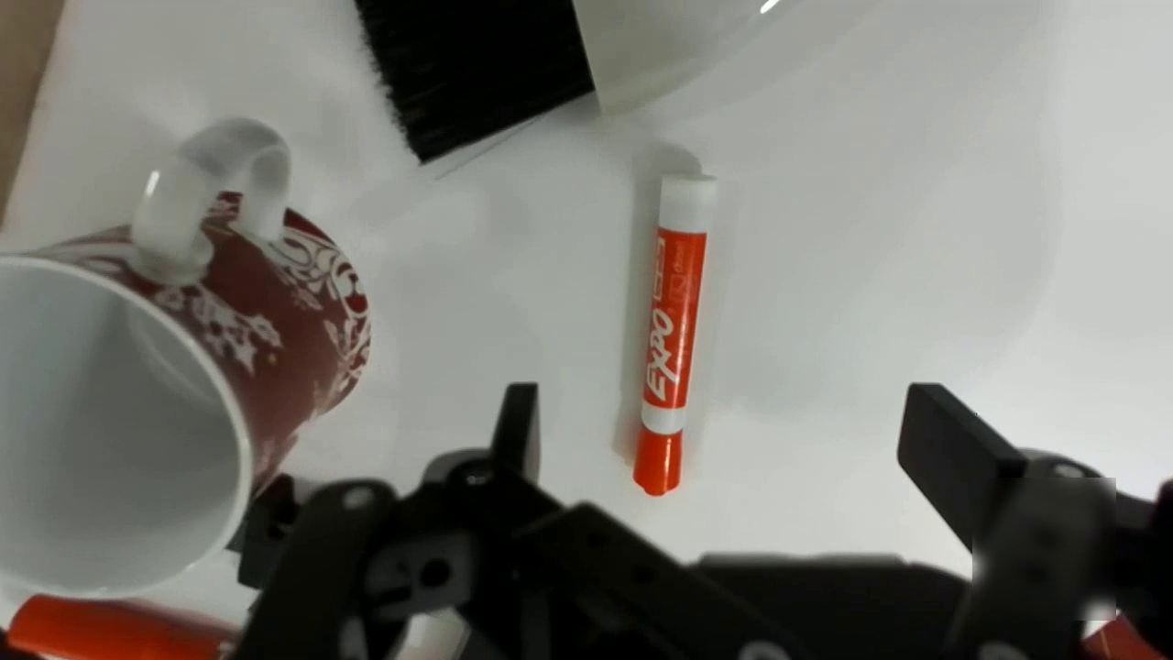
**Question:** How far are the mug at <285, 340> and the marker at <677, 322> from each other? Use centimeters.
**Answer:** 12.3 cm

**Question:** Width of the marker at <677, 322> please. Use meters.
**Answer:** 0.016 m

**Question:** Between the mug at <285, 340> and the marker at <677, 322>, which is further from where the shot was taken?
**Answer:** the marker

